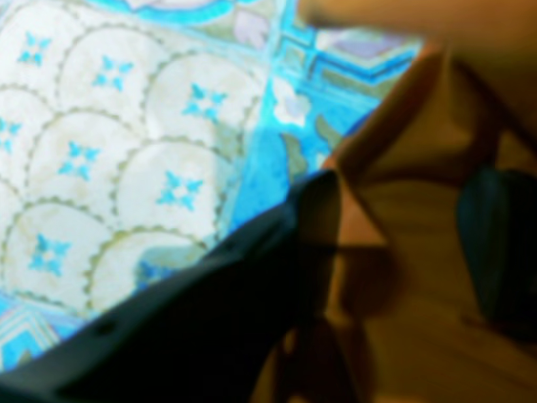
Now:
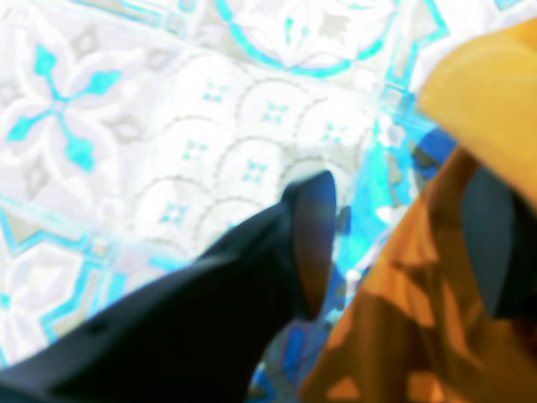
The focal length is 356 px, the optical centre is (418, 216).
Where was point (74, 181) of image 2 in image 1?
out of view
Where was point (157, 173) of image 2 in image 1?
out of view
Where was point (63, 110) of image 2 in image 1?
out of view
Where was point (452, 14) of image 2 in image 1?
out of view
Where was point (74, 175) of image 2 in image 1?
out of view
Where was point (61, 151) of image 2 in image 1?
out of view
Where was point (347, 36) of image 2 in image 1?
out of view
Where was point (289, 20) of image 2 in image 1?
out of view
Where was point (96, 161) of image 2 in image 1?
out of view
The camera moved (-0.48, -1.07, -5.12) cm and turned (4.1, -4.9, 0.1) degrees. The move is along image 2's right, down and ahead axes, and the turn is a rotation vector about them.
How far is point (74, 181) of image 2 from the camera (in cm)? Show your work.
Match in image 1: out of view, so can't triangulate
Estimated depth ≈ 14.2 cm
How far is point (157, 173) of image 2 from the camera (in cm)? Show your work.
Match in image 1: out of view, so can't triangulate
Estimated depth ≈ 14.4 cm
